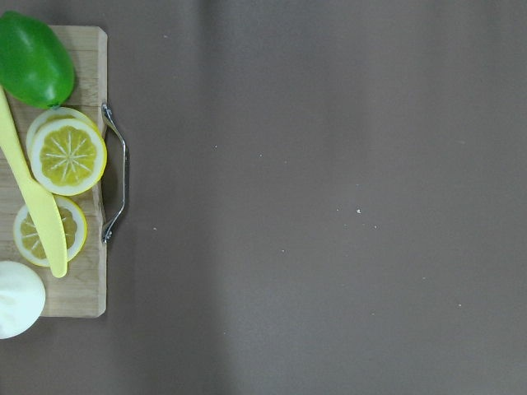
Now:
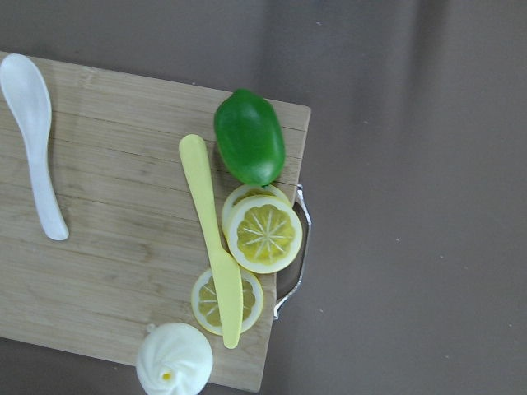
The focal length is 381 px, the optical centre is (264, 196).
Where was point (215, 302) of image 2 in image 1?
[36, 235]
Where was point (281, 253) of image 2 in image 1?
[87, 172]
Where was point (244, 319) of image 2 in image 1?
[69, 247]
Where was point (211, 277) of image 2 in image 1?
[27, 211]
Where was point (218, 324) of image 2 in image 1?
[44, 256]
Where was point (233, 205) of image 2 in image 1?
[34, 134]
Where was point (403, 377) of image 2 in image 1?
[245, 278]
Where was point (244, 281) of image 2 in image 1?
[62, 208]
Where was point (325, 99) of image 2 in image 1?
[120, 20]
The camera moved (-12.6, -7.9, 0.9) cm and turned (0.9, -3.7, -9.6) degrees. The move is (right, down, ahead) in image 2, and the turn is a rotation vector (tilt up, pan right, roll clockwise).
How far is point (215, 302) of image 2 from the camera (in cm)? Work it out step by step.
Match in image 1: (36, 235)
Lens distortion: small
Corrected for the turn = (36, 235) rotated by (-0.9, 3.7, 9.6) degrees = (64, 204)
Parallax in x = 64 - 215 = -151 px
Pixels from centre = 64 - 264 = -200 px
Depth = (focal length * move right - pixels from centre * move ahead) / parallax = (381 * (-12.6) - (-200) * 0.9) / (-151) = (-4800.6 - (-180)) / (-151) = -4620.6 / (-151) = 30.6 cm
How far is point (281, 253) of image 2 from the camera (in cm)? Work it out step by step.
Match in image 1: (87, 172)
Lens distortion: small
Corrected for the turn = (87, 172) rotated by (-0.9, 3.7, 9.6) degrees = (122, 152)
Parallax in x = 122 - 281 = -159 px
Pixels from centre = 122 - 264 = -142 px
Depth = (focal length * move right - pixels from centre * move ahead) / parallax = (381 * (-12.6) - (-142) * 0.9) / (-159) = (-4800.6 - (-127.8)) / (-159) = -4672.8 / (-159) = 29.4 cm
